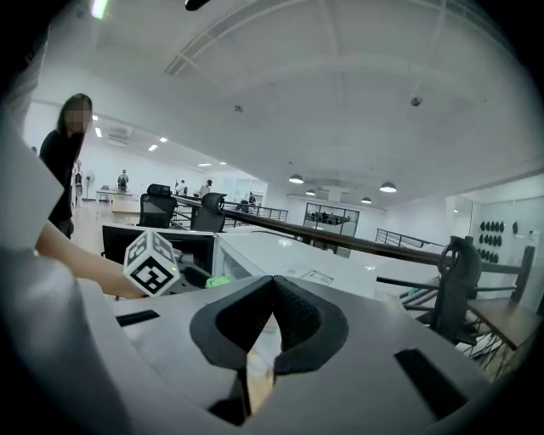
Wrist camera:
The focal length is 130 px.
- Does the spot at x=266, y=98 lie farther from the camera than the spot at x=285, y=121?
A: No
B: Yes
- A: No
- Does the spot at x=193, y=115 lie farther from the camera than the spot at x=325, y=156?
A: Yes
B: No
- B: No
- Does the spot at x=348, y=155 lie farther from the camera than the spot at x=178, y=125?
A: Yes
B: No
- A: Yes
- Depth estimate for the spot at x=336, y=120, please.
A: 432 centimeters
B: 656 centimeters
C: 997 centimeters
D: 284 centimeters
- D: 284 centimeters
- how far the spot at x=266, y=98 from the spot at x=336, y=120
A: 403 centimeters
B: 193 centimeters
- B: 193 centimeters
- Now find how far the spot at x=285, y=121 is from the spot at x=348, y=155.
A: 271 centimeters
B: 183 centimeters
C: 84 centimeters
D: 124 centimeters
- A: 271 centimeters
